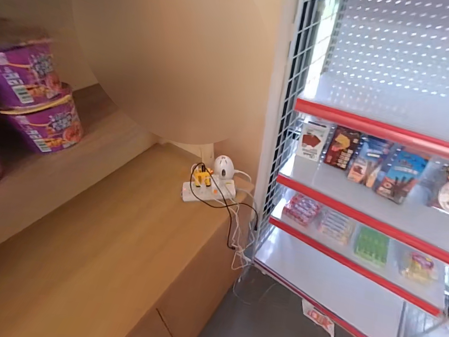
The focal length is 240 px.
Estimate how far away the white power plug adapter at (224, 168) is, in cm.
86.2
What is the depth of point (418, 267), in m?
0.864
